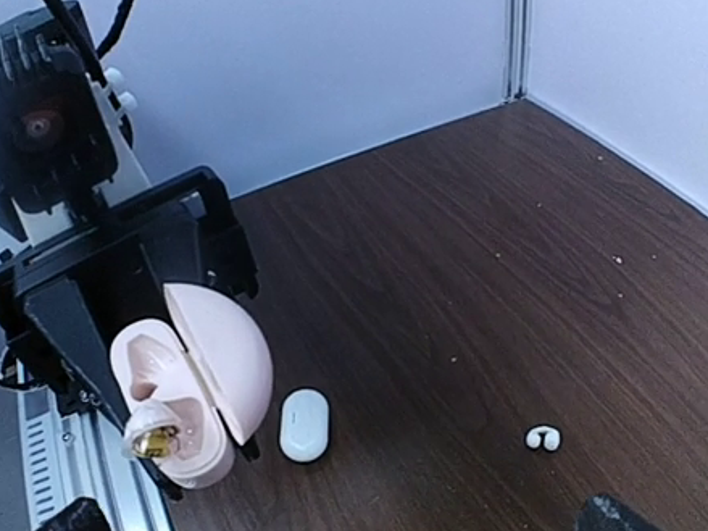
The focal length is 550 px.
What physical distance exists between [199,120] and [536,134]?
486mm

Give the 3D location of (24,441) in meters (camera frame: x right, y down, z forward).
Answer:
(-0.322, 0.176, 0.453)

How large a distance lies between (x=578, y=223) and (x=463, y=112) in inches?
14.48

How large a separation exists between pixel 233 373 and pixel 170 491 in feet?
0.157

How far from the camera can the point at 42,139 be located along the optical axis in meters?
0.130

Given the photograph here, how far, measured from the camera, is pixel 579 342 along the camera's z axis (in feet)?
1.630

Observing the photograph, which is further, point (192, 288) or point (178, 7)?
point (178, 7)

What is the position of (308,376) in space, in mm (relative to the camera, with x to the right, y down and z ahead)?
(-41, 103, 499)

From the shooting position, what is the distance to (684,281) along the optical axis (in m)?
0.536

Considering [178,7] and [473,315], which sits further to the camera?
[178,7]

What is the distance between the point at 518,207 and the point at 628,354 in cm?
24.1

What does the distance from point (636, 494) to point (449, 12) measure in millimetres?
702

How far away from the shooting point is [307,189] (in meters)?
0.713

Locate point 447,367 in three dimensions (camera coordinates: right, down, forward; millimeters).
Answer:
(86, 93, 493)

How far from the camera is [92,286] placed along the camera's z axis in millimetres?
174

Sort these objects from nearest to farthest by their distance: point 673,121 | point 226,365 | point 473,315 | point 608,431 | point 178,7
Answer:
point 226,365 → point 608,431 → point 473,315 → point 178,7 → point 673,121

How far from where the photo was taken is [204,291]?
0.140m

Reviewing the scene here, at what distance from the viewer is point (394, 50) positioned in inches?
30.34

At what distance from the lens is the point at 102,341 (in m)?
0.151

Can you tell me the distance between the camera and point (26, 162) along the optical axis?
132mm

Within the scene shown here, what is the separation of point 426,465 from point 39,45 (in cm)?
40.3

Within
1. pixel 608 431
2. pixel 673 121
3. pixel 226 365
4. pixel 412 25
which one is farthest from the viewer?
pixel 412 25

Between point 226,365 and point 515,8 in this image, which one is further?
point 515,8
